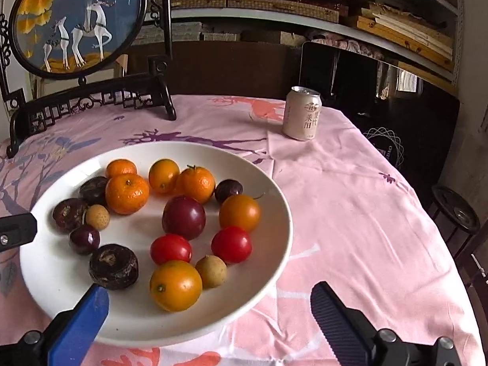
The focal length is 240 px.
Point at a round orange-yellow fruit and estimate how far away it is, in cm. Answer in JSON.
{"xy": [176, 285], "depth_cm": 14.9}
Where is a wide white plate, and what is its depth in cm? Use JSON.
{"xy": [254, 294], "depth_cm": 15.0}
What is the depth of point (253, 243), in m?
0.21
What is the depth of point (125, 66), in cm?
102.0
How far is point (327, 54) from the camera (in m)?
0.80
